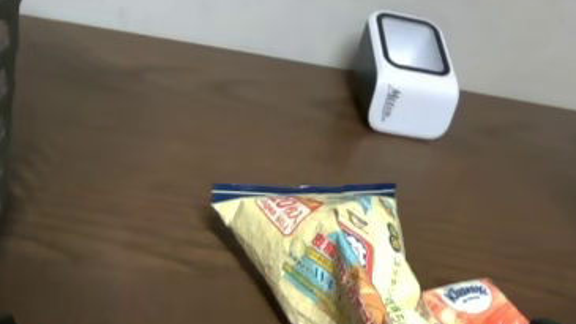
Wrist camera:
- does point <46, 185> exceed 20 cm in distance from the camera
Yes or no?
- yes
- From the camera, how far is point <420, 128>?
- Point <420, 128> sits about 52.4 cm away.
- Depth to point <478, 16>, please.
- 62.2 cm, roughly.
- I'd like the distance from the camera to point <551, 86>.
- 69.1 cm.
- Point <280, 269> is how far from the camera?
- The camera is 29.4 cm from point <280, 269>.
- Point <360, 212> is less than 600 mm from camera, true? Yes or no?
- yes
